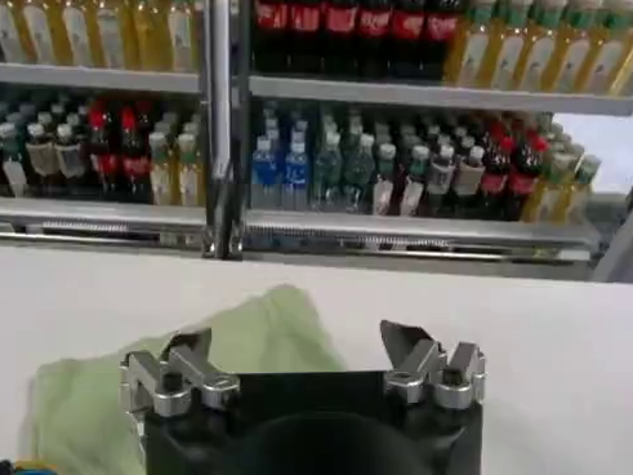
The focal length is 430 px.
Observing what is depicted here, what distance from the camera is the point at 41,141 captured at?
0.977 meters

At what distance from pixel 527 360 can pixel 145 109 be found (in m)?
1.042

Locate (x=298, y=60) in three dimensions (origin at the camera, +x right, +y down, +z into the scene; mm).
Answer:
(-41, -385, 937)

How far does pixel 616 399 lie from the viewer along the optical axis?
260 millimetres

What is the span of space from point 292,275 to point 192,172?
2.632 feet

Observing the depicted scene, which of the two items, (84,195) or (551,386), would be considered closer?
(551,386)

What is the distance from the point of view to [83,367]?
0.759 ft

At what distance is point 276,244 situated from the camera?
110.1cm

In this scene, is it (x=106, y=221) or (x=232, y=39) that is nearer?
(x=232, y=39)

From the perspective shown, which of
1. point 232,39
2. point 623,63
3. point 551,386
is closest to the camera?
point 551,386

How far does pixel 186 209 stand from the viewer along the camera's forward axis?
107.4 cm

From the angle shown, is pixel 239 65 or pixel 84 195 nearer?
pixel 239 65

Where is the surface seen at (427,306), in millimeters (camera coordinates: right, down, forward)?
(77, 49, 305)

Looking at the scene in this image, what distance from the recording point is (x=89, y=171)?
1.037m

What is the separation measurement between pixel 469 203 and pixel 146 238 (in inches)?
32.76

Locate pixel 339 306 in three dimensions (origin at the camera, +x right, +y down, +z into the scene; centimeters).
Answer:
(1.5, 4.8, 29.6)

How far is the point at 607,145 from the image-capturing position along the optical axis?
5.242ft

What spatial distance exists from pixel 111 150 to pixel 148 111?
139 mm

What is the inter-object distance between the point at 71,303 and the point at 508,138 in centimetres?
105.0

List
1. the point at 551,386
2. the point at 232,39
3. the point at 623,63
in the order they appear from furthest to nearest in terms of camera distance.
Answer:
the point at 623,63, the point at 232,39, the point at 551,386

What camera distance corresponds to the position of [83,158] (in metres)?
1.008

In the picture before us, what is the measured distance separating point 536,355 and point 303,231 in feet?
2.660

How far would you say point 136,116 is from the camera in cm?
100.3
